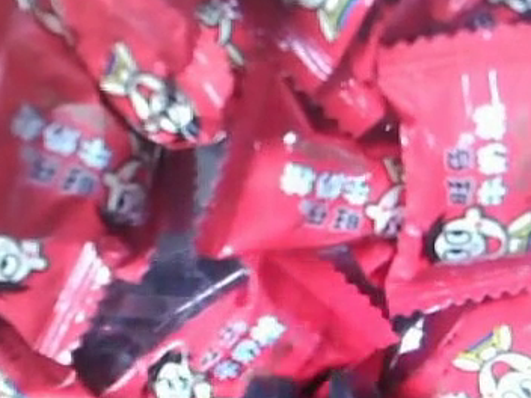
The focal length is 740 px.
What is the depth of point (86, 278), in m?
0.120
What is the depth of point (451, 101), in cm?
10.4
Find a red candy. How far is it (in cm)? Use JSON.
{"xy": [483, 143], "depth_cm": 10.5}
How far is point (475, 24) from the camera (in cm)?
10.5
